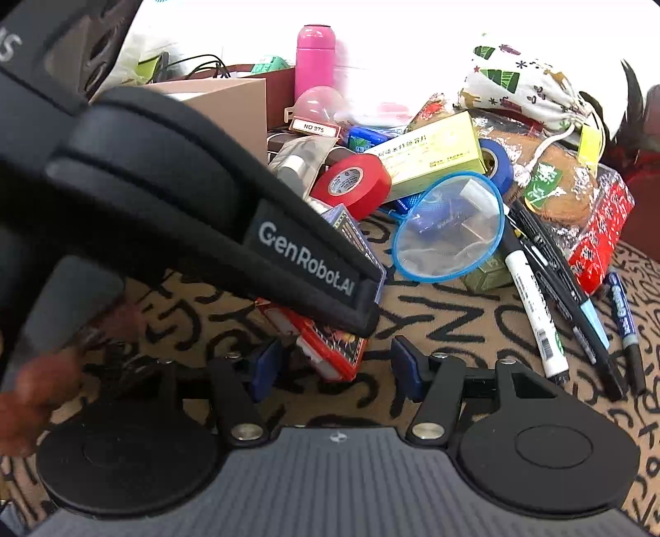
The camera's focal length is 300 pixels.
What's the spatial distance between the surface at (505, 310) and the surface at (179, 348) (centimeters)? I get 22.0cm.
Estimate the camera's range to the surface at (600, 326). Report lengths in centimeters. It's about 16.4cm away.
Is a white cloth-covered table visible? nope
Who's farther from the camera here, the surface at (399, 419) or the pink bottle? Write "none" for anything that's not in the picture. That would be the pink bottle.
